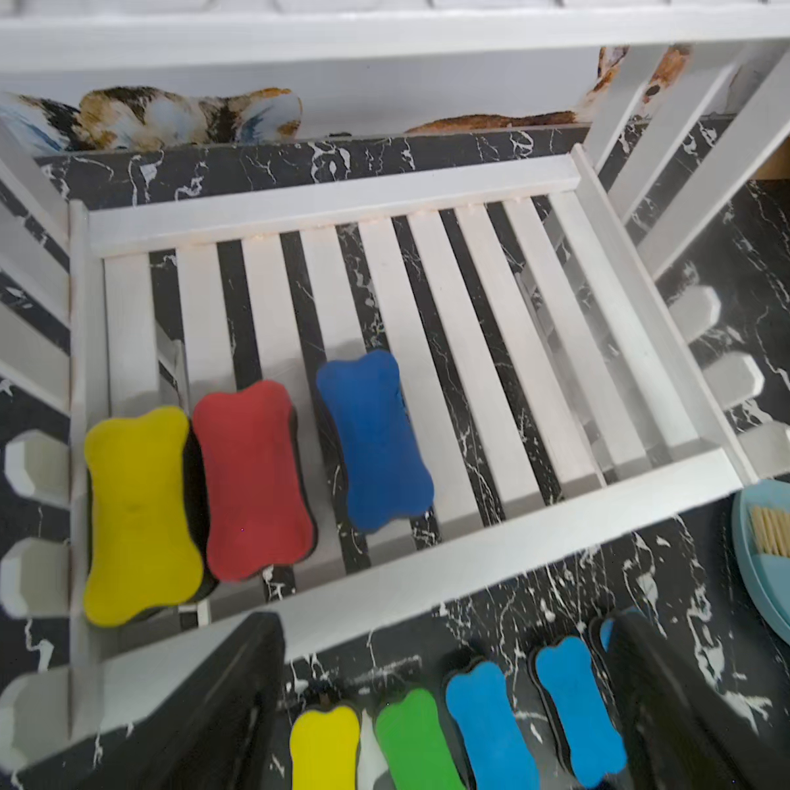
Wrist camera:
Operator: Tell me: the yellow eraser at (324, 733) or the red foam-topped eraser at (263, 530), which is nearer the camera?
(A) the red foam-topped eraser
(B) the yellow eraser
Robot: A
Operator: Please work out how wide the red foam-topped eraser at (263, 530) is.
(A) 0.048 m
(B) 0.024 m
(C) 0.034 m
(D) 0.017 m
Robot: C
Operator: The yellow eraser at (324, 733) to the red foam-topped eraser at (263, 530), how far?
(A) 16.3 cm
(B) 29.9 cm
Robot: A
